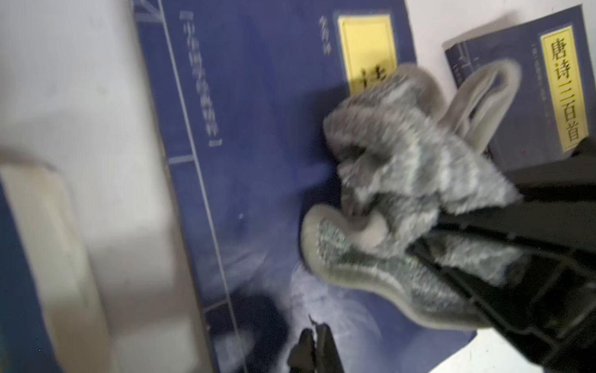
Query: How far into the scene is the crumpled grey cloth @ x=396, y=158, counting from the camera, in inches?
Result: 3.7 in
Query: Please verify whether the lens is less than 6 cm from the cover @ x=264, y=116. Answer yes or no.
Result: No
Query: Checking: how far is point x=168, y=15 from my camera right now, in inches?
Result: 3.9 in
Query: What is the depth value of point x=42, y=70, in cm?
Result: 9.2 cm
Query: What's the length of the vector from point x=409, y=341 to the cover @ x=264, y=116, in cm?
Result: 13.0 cm
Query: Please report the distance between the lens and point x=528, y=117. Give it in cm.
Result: 20.6 cm
